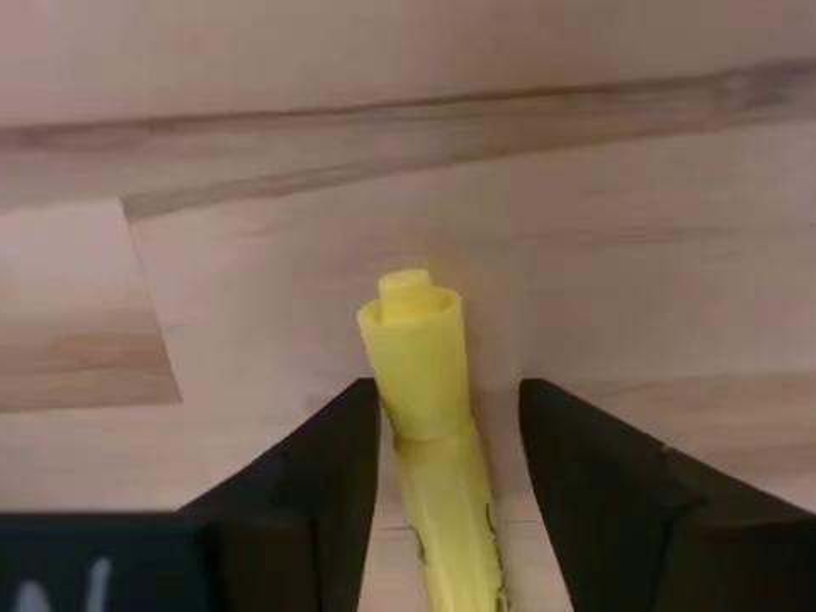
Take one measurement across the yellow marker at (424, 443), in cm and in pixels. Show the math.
Physical size ≈ 1.6 cm
Edge pixels: (395, 448), (479, 435)
Size in the image = sqrt((479 - 395)^2 + (448 - 435)^2) = 85 px
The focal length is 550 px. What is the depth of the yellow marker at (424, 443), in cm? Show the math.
Depth = focal length * physical size / size in the image = 550 * 1.6 / 85 = 10.4 cm
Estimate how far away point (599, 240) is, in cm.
9.2
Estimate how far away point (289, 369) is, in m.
0.11
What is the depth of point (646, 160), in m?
0.09
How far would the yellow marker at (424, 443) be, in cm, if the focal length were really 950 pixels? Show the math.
Depth = focal length * physical size / size in the image = 950 * 1.6 / 85 = 17.9 cm
